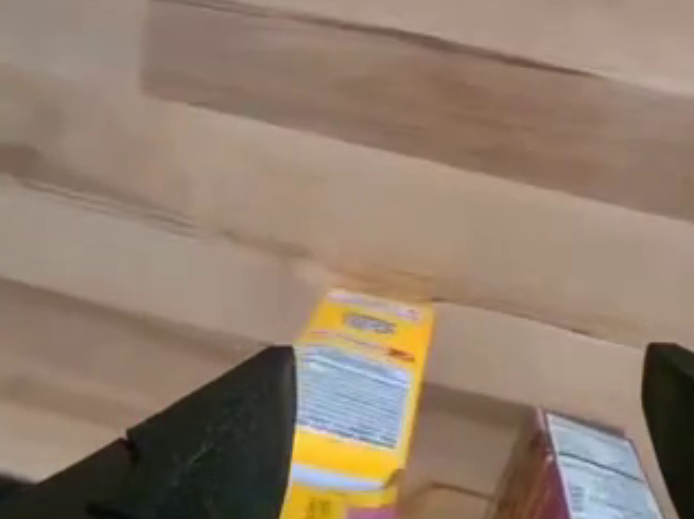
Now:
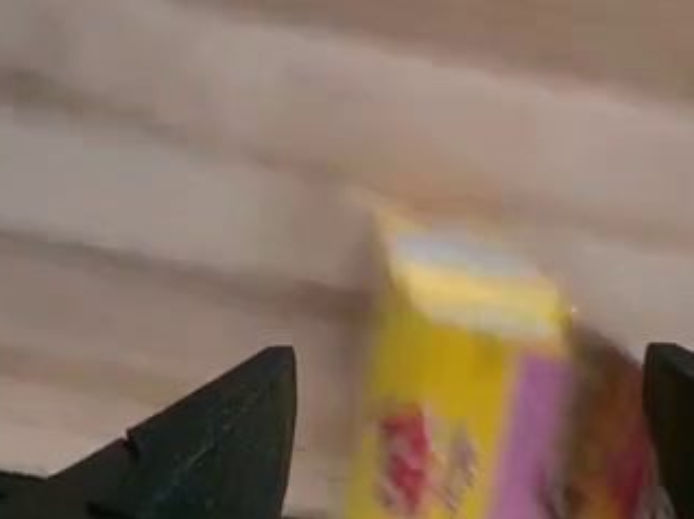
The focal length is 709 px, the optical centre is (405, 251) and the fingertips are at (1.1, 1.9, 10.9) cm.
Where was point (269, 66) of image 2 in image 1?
[237, 154]
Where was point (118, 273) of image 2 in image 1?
[108, 324]
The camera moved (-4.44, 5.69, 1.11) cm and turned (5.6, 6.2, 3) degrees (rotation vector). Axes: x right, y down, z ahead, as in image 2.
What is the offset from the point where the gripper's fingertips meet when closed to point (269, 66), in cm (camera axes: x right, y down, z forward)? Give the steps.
In image 1: (237, 154)
Lens distortion: small
Without the rotation = (237, 154) rotated by (-5.6, -6.2, -3) degrees = (152, 233)
Shift in y = 233 - 66 = 167 px
Pixels from centre = 233 - 251 = -18 px
Depth = (focal length * move down - pixels from centre * move ahead) / shift = (709 * 5.69 - (-18) * 1.11) / 167 = (4034.21 - (-19.98)) / 167 = 4054.19 / 167 = 24.3 cm
Right of the camera = (x - centre x) * depth / focal length = (269 - 405) * 24.3 / 709 = -4.7 cm
Down from the camera = (y - centre y) * depth / focal length = (66 - 251) * 24.3 / 709 = -6.3 cm
Offset = (right, down, depth) - fingertips = (-4.7, -6.3, 24.3) - (1.1, 1.9, 10.9) = (-5.8, -8.2, 13.4) cm
Would closing now pinch that exact spot? no
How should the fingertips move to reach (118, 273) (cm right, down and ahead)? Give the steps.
In image 1: (108, 324)
Lens distortion: small
Without the rotation = (108, 324) rotated by (-5.6, -6.2, -3) degrees = (14, 420)
Shift in y = 420 - 273 = 147 px
Pixels from centre = 420 - 251 = 169 px
Depth = (focal length * move down - pixels from centre * move ahead) / shift = (709 * 5.69 - 169 * 1.11) / 147 = (4034.21 - 187.59) / 147 = 3846.62 / 147 = 26.2 cm
Right of the camera = (x - centre x) * depth / focal length = (118 - 405) * 26.2 / 709 = -10.6 cm
Down from the camera = (y - centre y) * depth / focal length = (273 - 251) * 26.2 / 709 = 0.8 cm
Offset = (right, down, depth) - fingertips = (-10.6, 0.8, 26.2) - (1.1, 1.9, 10.9) = (-11.7, -1.1, 15.3) cm
Would closing now pinch that exact spot? no
